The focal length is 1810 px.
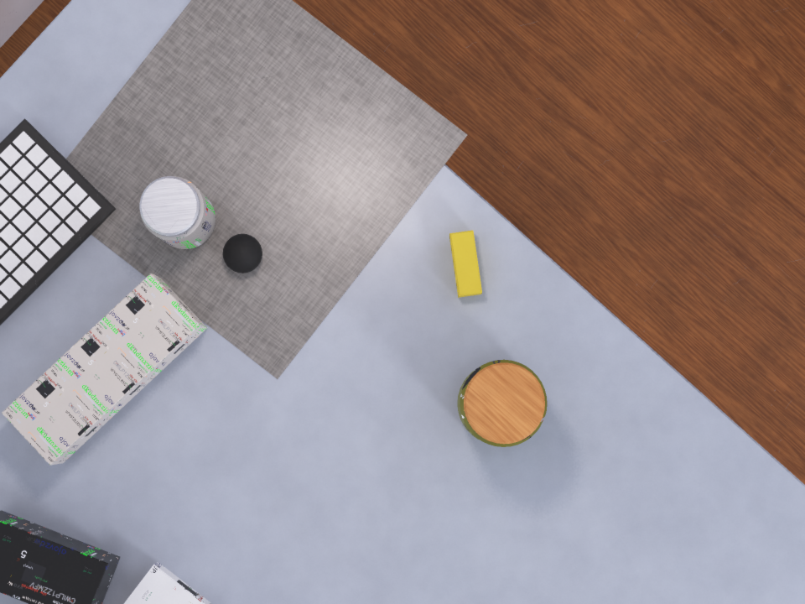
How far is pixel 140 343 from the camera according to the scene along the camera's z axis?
1.774 m

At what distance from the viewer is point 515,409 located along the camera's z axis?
67.42 inches

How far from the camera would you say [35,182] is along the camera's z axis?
1.836 meters

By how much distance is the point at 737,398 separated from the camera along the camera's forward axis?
264.9 cm

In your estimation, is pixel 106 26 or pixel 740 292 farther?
pixel 740 292

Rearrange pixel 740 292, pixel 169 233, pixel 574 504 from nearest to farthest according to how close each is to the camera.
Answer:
pixel 169 233 < pixel 574 504 < pixel 740 292

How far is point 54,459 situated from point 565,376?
1.693 ft

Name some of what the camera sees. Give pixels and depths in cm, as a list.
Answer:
- block (465, 263): 181.9 cm
- box (104, 370): 177.3 cm

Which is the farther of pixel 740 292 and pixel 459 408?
pixel 740 292

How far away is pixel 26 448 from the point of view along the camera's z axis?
6.032 ft

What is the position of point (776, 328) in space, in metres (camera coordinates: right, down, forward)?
(0.548, 0.039, 2.654)

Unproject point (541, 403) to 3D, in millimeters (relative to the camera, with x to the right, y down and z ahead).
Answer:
(131, 95, 1713)

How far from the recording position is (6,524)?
5.769ft

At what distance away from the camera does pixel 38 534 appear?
1.765m

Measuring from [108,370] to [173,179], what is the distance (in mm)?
202

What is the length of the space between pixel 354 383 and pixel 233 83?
1.087ft

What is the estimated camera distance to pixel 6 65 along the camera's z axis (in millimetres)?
2684

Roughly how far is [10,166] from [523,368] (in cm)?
56.3
